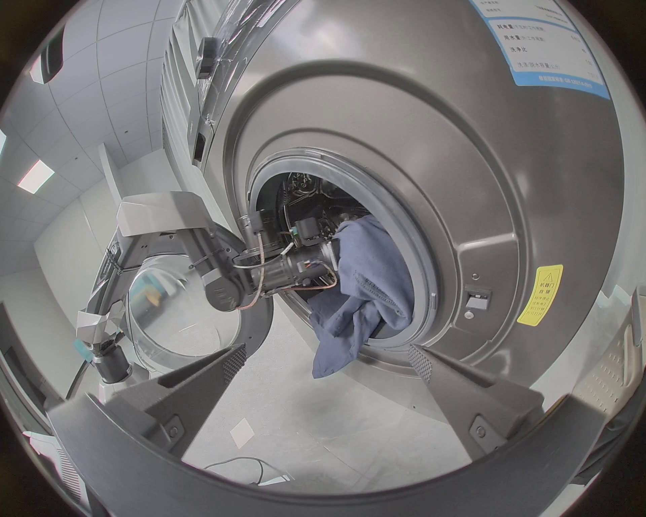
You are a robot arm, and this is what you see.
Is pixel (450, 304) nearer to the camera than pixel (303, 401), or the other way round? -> The closer one is pixel (450, 304).
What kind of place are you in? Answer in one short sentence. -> It is an indoor room with a pale floor and a tiled ceiling.
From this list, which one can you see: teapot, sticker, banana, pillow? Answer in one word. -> Sticker
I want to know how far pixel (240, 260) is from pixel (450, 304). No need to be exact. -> Straight line: 0.26 metres.
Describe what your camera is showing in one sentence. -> A robot arm reaches into the open round door of a grey front-loading washing machine, where a blue-purple cloth hangs partly out of the opening.
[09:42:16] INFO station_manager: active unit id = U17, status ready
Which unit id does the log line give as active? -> Unit U17
